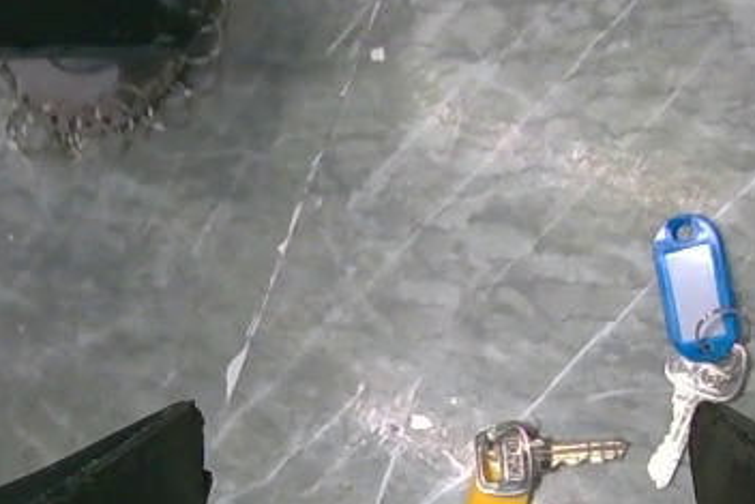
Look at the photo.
Prompt: Looking through the camera, which side of the blue-tagged key seen at (704,320) does the yellow-tagged key seen at (513,455) not sit on, right or left? Return JSON.
Response: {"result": "right"}

Prompt: Splitting the picture with one vertical line so the blue-tagged key seen at (704,320) and the yellow-tagged key seen at (513,455) land on different sides, which side gets the blue-tagged key seen at (704,320): left or right? Return JSON.
Response: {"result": "right"}

